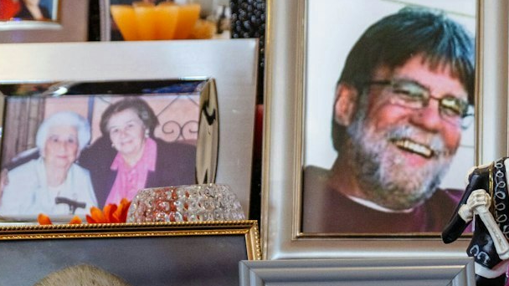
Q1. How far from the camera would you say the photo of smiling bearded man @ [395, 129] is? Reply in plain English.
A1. Somewhere near 1073 mm.

